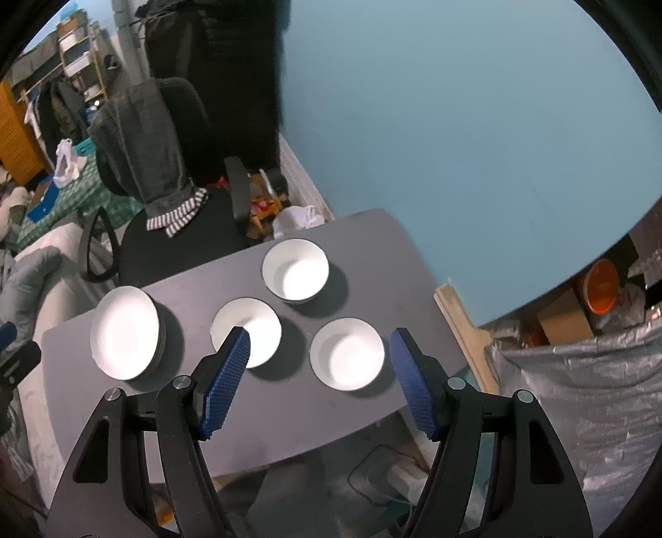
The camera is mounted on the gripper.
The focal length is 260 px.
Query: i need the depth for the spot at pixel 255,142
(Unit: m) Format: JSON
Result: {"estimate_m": 1.048}
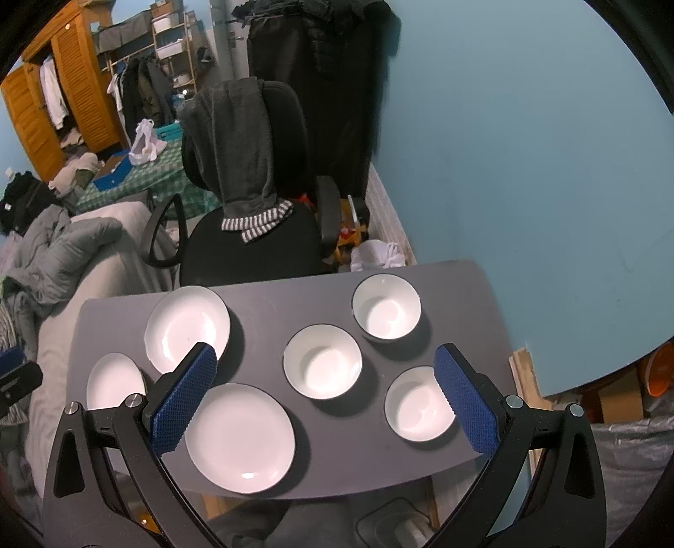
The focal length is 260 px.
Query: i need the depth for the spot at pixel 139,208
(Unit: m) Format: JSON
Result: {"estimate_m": 1.011}
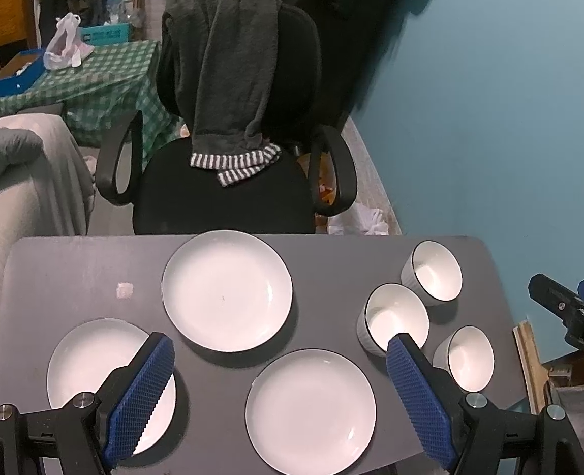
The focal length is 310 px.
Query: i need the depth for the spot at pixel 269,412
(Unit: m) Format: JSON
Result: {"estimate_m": 0.349}
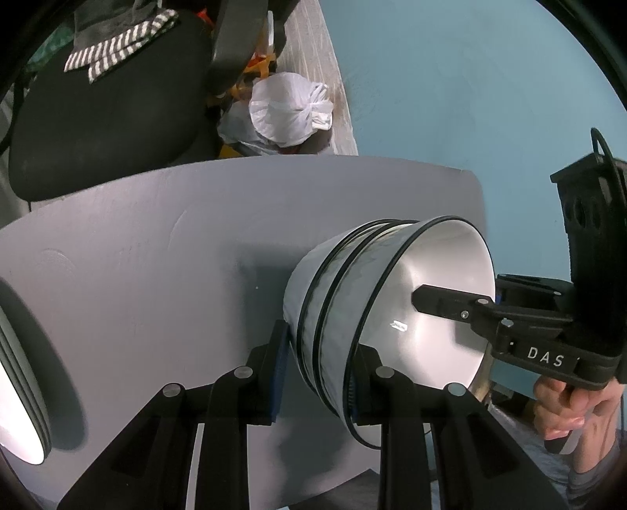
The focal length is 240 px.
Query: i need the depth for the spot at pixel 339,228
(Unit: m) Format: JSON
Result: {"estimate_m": 0.173}
